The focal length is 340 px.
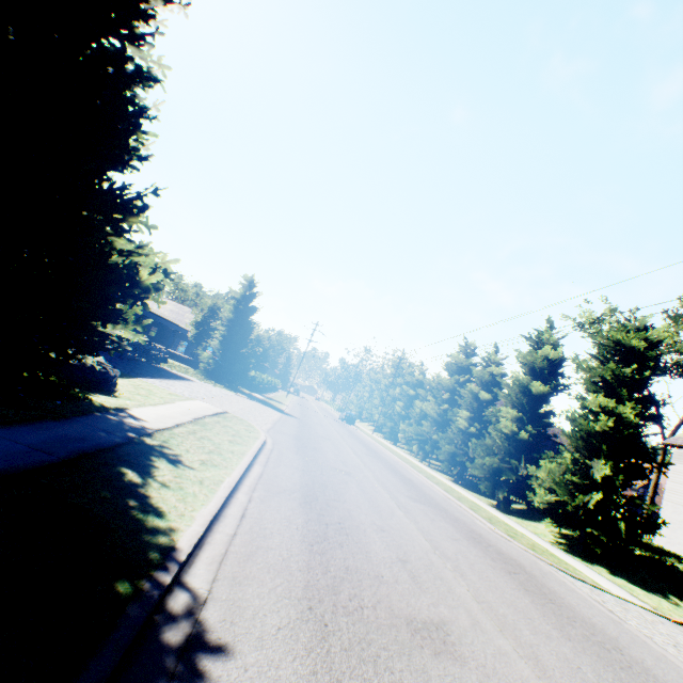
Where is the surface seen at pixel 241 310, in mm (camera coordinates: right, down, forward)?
(-8743, -2758, 29922)

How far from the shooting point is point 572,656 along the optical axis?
4.97 metres

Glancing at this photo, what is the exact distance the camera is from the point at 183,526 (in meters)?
4.08

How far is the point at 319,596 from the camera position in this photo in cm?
399

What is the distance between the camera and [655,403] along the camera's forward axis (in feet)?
45.3

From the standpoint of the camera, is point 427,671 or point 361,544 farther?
point 361,544

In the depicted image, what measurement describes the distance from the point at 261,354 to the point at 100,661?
34100 millimetres

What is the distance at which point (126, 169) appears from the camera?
8328mm

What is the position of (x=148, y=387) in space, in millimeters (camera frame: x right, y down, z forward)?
(-7483, 1803, 13266)

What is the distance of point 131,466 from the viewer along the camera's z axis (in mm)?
5172

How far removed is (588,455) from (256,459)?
582 inches

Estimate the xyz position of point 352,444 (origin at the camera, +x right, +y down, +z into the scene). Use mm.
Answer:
(734, 6743, 22359)

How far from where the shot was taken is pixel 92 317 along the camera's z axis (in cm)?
726

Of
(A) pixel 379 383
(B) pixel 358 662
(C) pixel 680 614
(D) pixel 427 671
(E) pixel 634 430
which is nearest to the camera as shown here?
(B) pixel 358 662

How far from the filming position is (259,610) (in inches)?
132

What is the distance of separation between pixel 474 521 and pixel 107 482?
12440 mm

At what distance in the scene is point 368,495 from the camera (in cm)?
989

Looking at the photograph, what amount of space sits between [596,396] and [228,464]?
16.1 m

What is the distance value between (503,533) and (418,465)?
13.4 m

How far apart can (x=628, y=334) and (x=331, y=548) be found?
1636 cm

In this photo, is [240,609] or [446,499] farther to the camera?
[446,499]

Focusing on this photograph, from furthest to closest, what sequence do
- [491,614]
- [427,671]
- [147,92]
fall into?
[147,92], [491,614], [427,671]

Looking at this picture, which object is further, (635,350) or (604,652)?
(635,350)
